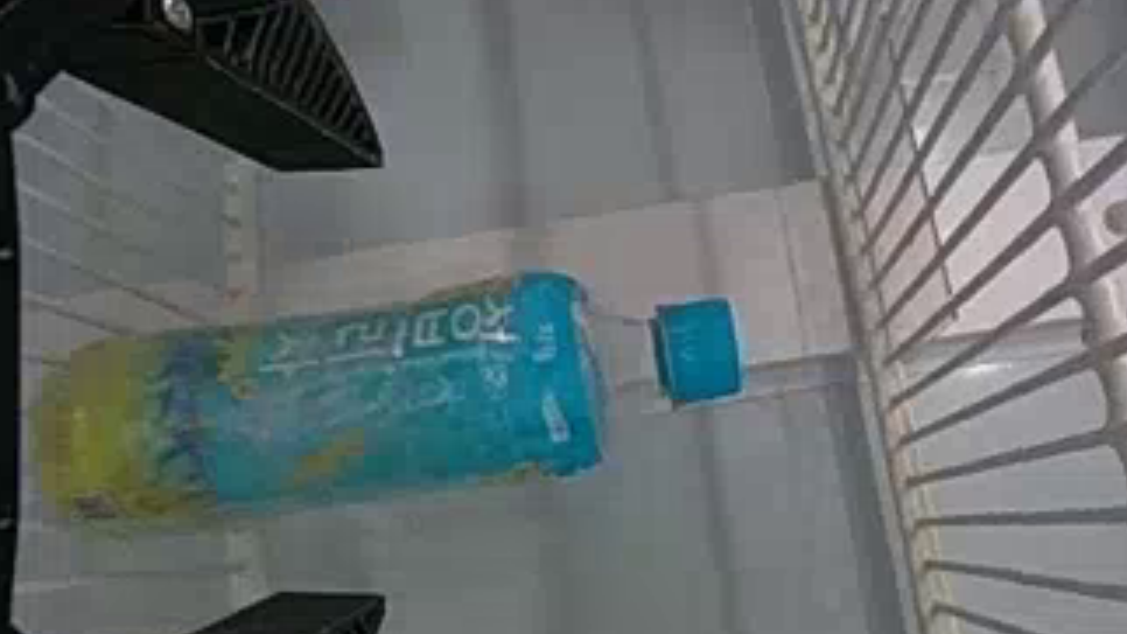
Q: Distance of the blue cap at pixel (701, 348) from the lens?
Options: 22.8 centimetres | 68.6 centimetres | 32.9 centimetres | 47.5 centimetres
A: 22.8 centimetres
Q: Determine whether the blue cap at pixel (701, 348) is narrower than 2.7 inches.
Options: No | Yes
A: Yes
